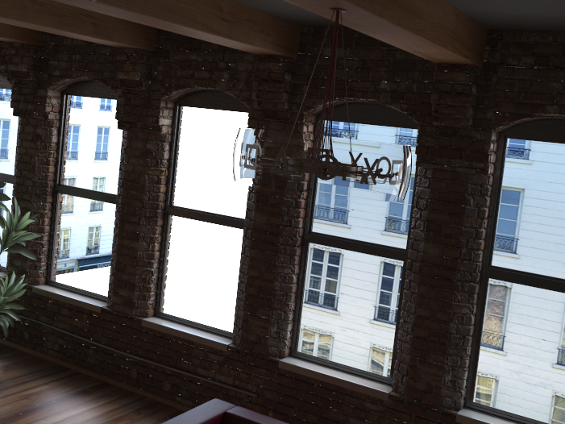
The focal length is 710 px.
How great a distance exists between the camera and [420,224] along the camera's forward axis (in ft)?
17.2

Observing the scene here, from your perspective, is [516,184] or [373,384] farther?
[373,384]

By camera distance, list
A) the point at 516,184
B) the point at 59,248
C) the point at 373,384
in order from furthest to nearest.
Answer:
1. the point at 59,248
2. the point at 373,384
3. the point at 516,184

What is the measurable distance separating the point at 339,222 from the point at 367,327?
857 millimetres

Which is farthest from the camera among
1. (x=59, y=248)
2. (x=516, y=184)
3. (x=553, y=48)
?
(x=59, y=248)

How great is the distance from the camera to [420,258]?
17.2 ft

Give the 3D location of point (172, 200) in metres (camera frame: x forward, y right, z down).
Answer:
(6.60, -1.02, -0.11)

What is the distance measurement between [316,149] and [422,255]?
8.56ft

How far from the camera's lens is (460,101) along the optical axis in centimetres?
481

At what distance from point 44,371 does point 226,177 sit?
2638mm

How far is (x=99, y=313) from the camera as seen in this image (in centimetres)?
686

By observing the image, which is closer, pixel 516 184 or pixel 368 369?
pixel 516 184

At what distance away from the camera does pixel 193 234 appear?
6.48 m

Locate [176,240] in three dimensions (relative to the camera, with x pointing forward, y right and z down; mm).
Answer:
(6572, -971, 261)

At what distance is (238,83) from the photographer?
5.90 meters

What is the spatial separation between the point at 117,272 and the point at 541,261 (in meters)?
3.77

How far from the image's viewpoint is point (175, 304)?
662 cm

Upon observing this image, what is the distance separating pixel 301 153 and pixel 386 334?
121 inches

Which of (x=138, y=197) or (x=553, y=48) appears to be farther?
(x=138, y=197)

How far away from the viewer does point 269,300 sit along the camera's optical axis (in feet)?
19.4

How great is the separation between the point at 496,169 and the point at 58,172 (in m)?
4.41

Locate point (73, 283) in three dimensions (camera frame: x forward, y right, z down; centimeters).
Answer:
(726, -212, 72)

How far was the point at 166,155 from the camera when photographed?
6502 mm
